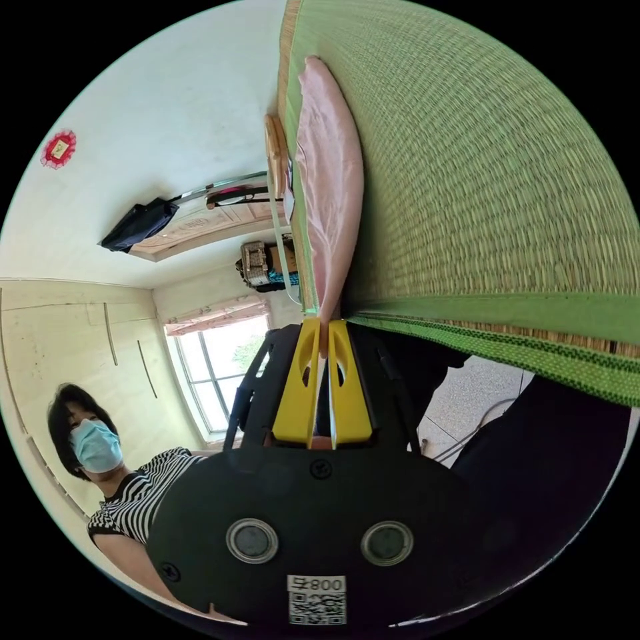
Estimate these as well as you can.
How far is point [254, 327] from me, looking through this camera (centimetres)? About 364.3 cm
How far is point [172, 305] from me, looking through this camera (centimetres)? About 319.3 cm
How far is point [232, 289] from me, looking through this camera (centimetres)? About 341.6 cm
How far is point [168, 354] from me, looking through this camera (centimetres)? About 307.1 cm
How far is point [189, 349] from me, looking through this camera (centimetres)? About 345.9 cm
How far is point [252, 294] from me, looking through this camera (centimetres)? About 348.3 cm
